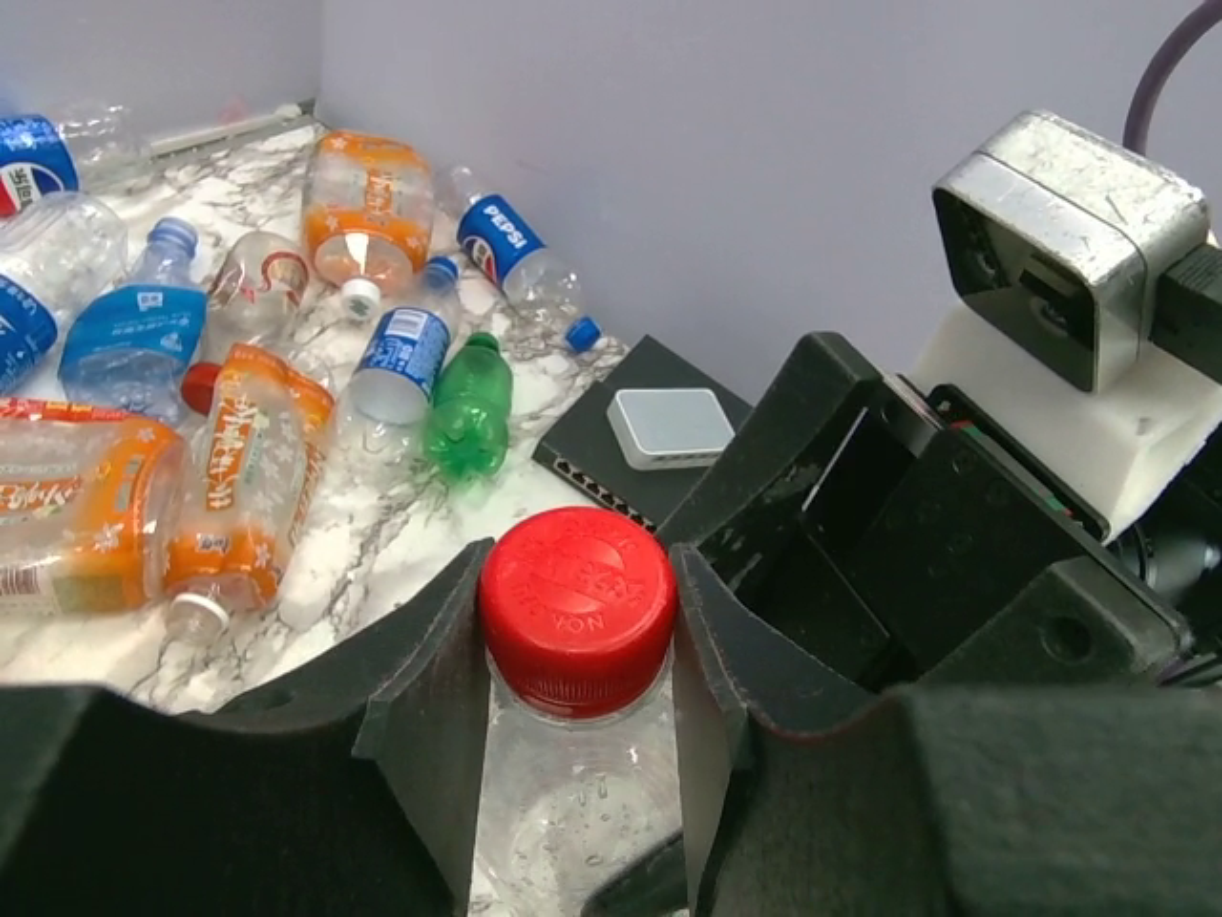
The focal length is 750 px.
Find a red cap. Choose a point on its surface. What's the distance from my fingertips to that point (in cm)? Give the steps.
Where the fingertips would meet: pixel (583, 562), depth: about 14.9 cm
Red cap: pixel (579, 591), depth: about 12.0 cm
Forward = object depth - fingertip depth = 12.0 - 14.9 = -2.9 cm
Right of the fingertips: about 0.1 cm
Down from the fingertips: about 0.1 cm
Distance = sqrt(forward^2 + right^2 + down^2) = sqrt((-2.9)^2 + 0.1^2 + 0.1^2) = 2.9 cm
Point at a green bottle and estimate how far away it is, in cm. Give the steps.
Position in the image: (472, 396)
Edges: (434, 404), (508, 409)
Apparent span = sqrt((508 - 434)^2 + (409 - 404)^2) = 74 px
Actual span: about 5.3 cm
Distance from the camera = focal length * actual span / apparent span = 750 * 5.3 / 74 = 53.7 cm
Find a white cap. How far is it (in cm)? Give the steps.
Position in the image: (197, 619)
Edges: (169, 612), (226, 626)
Apparent span = sqrt((226 - 169)^2 + (626 - 612)^2) = 59 px
Actual span: about 3.0 cm
Distance from the camera = focal length * actual span / apparent span = 750 * 3.0 / 59 = 38.1 cm
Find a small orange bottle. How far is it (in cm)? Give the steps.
Position in the image: (367, 209)
Edges: (304, 216), (428, 237)
Apparent span = sqrt((428 - 304)^2 + (237 - 216)^2) = 126 px
Actual span: about 10.0 cm
Distance from the camera = focal length * actual span / apparent span = 750 * 10.0 / 126 = 59.5 cm
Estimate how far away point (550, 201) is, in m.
0.749
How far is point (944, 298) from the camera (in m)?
0.617
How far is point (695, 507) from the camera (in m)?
0.191
